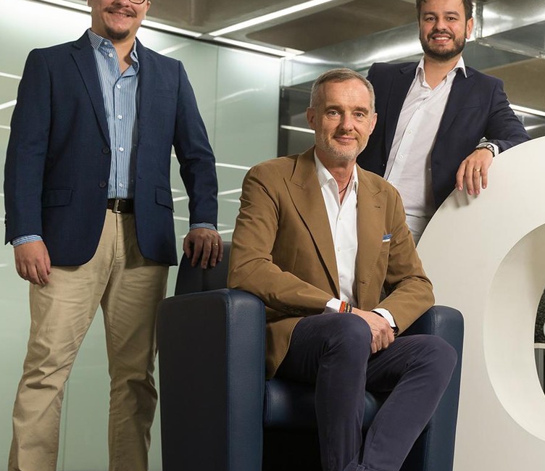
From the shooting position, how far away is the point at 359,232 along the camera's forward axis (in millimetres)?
2899

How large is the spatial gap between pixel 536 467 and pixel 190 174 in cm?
138

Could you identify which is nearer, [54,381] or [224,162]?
[54,381]

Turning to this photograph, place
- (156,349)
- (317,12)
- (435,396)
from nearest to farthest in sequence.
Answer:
(435,396) → (156,349) → (317,12)

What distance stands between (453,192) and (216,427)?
4.14 feet

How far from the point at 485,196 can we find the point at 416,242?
0.33m

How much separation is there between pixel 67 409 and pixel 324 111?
3.71m

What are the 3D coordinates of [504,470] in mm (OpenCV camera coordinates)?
(707, 718, 3123)

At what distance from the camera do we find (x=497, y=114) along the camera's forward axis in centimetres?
352

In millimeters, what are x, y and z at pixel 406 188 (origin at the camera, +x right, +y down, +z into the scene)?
(457, -162, 3518)

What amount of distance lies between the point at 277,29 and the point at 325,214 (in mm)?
4102

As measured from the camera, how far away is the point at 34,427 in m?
2.91

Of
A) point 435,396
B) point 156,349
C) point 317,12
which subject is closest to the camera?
point 435,396

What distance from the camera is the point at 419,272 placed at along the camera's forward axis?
9.84ft

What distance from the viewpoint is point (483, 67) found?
5.98 m

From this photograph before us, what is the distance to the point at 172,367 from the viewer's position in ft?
9.16

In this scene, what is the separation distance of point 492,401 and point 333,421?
90 cm

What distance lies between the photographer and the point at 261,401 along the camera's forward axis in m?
2.58

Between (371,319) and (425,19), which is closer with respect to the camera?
(371,319)

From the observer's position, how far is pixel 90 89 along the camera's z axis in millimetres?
3054

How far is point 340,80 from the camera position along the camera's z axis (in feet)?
9.66

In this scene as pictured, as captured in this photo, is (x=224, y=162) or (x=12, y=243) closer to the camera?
(x=12, y=243)

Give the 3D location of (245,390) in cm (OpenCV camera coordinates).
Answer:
(-7, 38, 255)
